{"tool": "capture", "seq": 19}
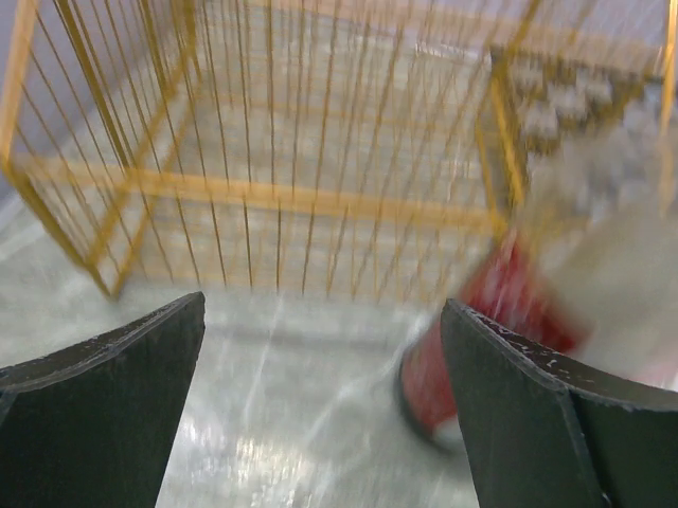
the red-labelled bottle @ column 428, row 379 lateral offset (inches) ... right by 1.9
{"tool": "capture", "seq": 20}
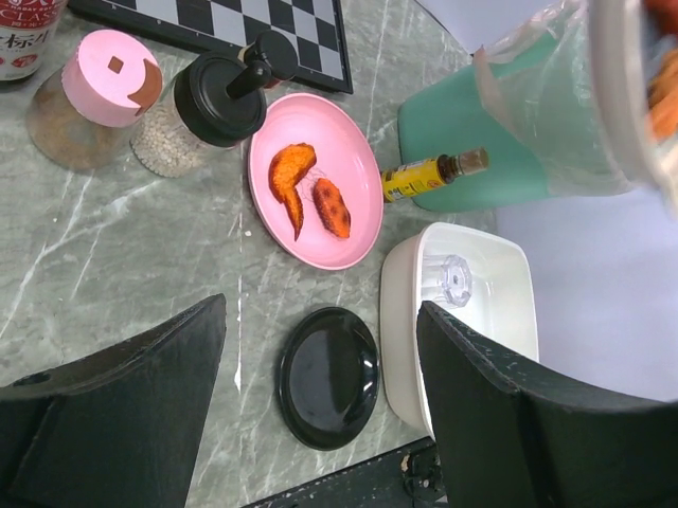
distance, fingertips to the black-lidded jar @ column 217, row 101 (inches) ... 7.7
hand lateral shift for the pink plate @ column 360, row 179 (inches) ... right by 1.2
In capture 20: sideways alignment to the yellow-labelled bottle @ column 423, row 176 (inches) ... right by 4.3
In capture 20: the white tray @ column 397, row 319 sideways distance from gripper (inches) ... right by 3.0
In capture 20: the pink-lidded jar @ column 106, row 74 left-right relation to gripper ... left
